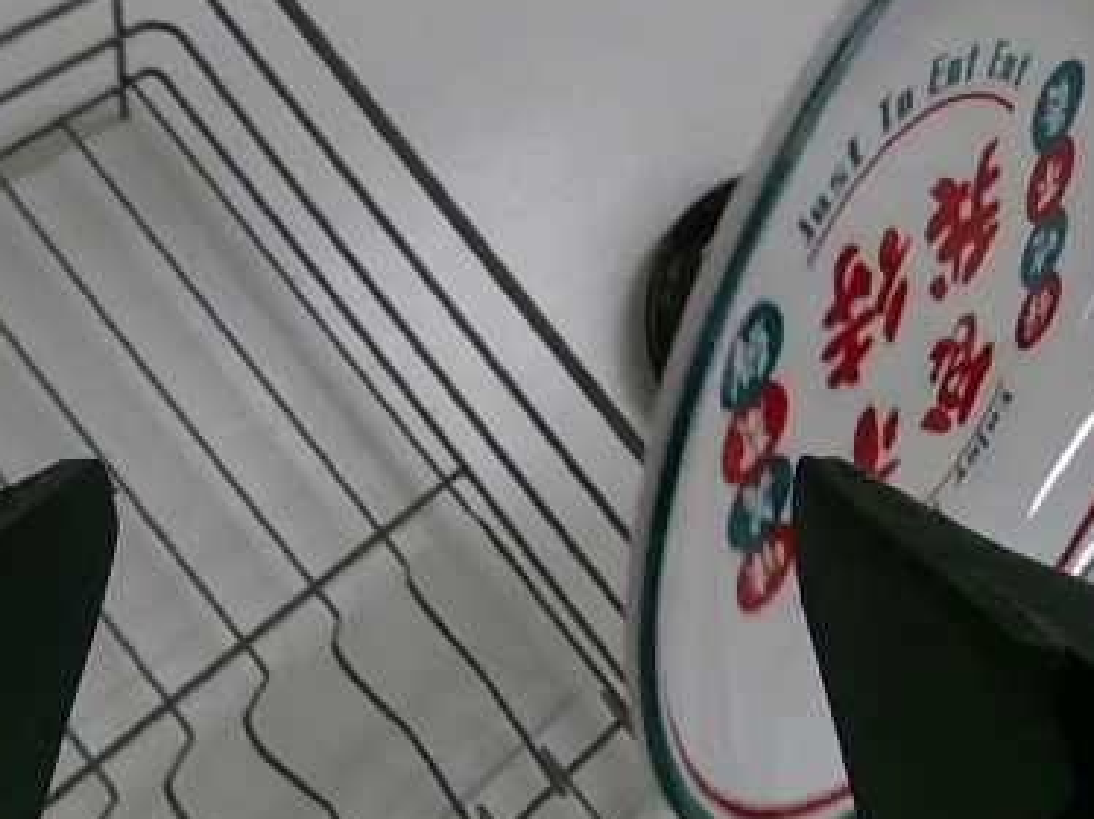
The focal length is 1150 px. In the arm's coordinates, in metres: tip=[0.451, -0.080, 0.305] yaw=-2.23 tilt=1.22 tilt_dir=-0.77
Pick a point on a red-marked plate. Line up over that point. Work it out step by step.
Red-marked plate: pixel (949, 314)
Spot straight below the gripper: (264, 641)
Gap right in the image ≈ 0.109 m
Gap up in the image ≈ 0.045 m
Image right, in the arm's axes = (cos(yaw), sin(yaw)) = (cos(-2.23), sin(-2.23)) = (-0.612, -0.790)
Image up, in the arm's axes = (-sin(yaw), cos(yaw)) = (0.790, -0.612)
Move = gap right * image right + gap up * image up = 0.109 * (-0.612, -0.790) + 0.045 * (0.790, -0.612) = (-0.031, -0.114) m
Goal = tip + move = (0.451, -0.080) + (-0.031, -0.114) = (0.420, -0.194) m
Distance to move = sqrt((-0.031)^2 + (-0.114)^2) = 0.118 m
Already lined up (within 0.02 m)? 0.118 >= 0.02, so no
